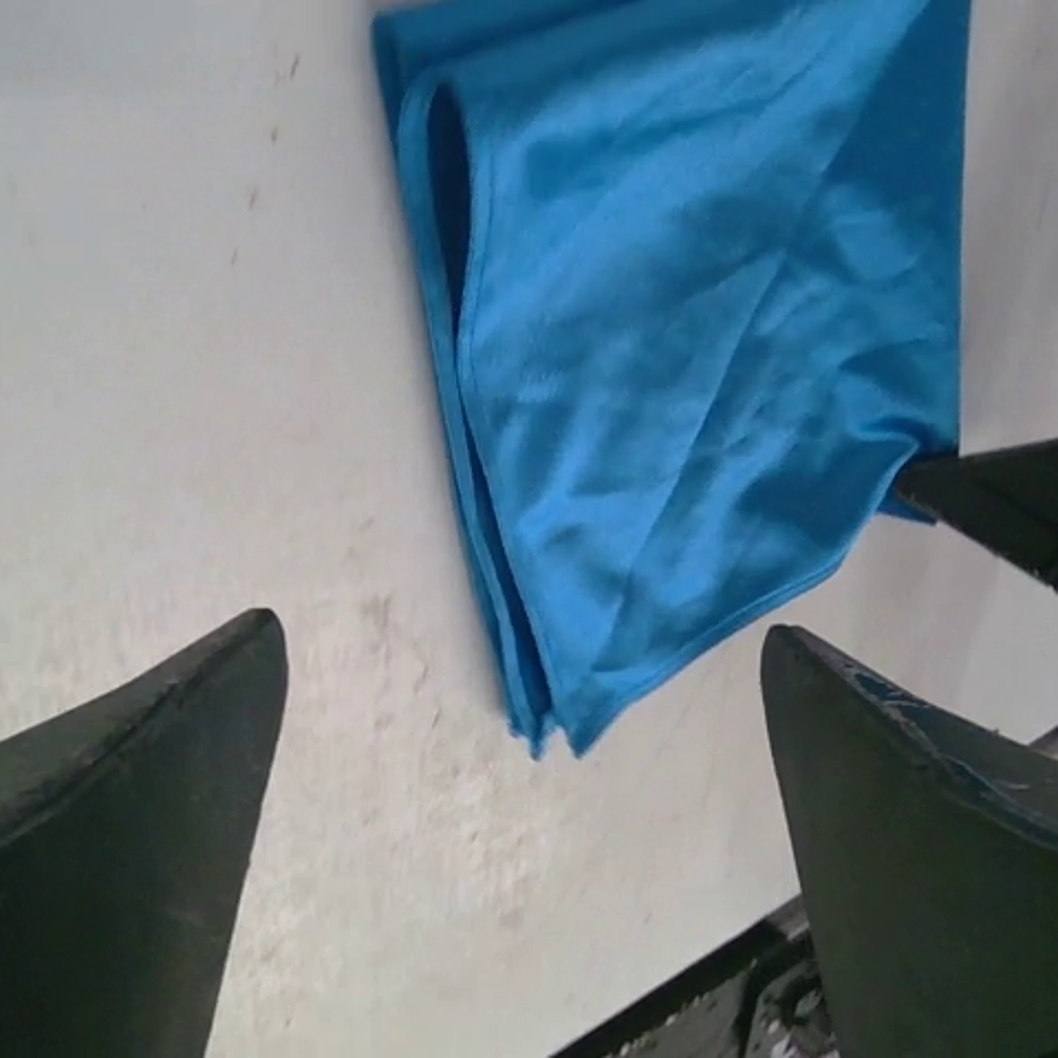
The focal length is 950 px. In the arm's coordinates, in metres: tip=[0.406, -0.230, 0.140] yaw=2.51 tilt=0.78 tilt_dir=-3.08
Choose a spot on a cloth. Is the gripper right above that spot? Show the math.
Cloth: at (677, 159)
Going straight down, the gripper lands at: (217, 442)
Error right in the image ~ 0.149 m
Error up in the image ~ 0.064 m
Image right, in the arm's axes = (cos(yaw), sin(yaw)) = (cos(2.51), sin(2.51)) = (-0.807, 0.590)
Image up, in the arm's axes = (-sin(yaw), cos(yaw)) = (-0.590, -0.807)
Move = error right * image right + error up * image up = 0.149 * (-0.807, 0.590) + 0.064 * (-0.590, -0.807) = (-0.158, 0.036) m
New position = tip + move = (0.406, -0.230) + (-0.158, 0.036) = (0.248, -0.194) m
Length of the move = sqrt((-0.158)**2 + 0.036**2) = 0.162 m
Lined up (within 0.02 m)? 0.162 >= 0.02, so no
